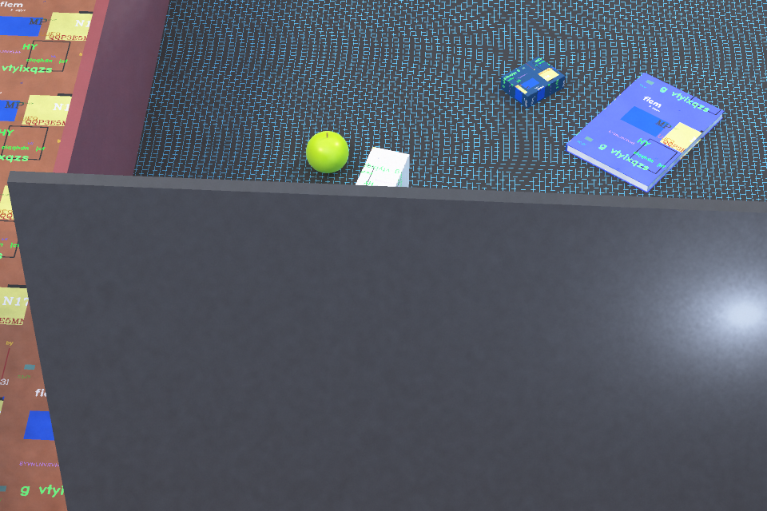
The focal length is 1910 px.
[request] What is the true 3D distance from pixel (209, 507) to pixel (729, 141)?
[reply] around 1.11 m
[request] What is the true 3D distance from the box at (532, 82) to pixel (550, 80)?
[reply] around 0.03 m
[request] What is the true 3D distance from the book at (645, 132) to pixel (713, 111)?
[reply] around 0.14 m
[request] What is the true 3D distance from pixel (718, 311) to pixel (701, 137)?
[reply] around 0.85 m
[request] Compute the depth of pixel (713, 111) in camera coordinates.
[reply] around 3.30 m
